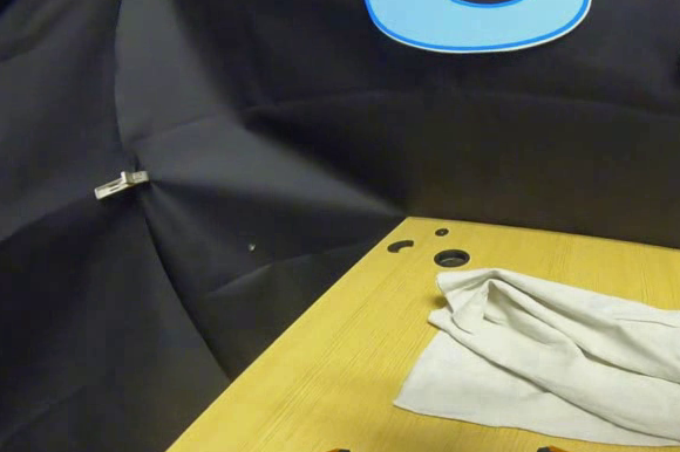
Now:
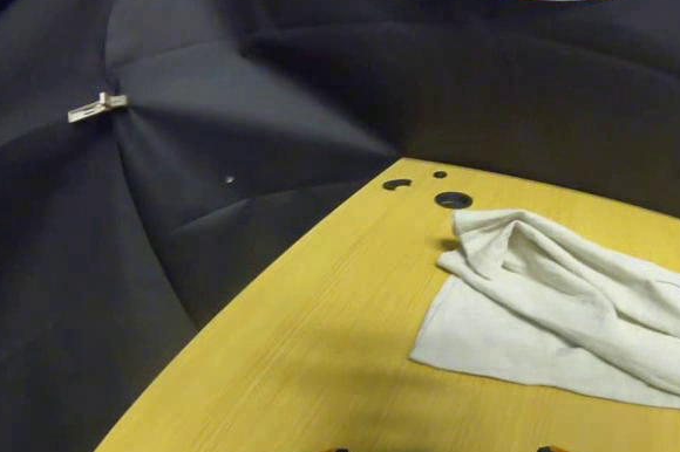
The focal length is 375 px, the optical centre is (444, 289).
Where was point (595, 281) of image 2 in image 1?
[566, 329]
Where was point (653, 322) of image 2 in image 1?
[626, 364]
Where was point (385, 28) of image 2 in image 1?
[367, 99]
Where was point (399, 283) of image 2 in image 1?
[398, 338]
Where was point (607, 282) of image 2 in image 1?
[580, 329]
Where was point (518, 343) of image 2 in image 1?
[493, 390]
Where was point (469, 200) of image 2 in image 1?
[466, 257]
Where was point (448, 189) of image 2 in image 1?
[448, 246]
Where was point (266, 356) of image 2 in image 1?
[282, 405]
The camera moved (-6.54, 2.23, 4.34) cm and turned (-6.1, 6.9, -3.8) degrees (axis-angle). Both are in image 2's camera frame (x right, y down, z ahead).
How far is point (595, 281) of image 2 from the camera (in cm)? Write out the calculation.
Match in image 1: (566, 329)
Lens distortion: too large to triangulate
Depth ≈ 35.7 cm
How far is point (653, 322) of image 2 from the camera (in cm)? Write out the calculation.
Match in image 1: (626, 364)
Lens distortion: too large to triangulate
Depth ≈ 33.3 cm
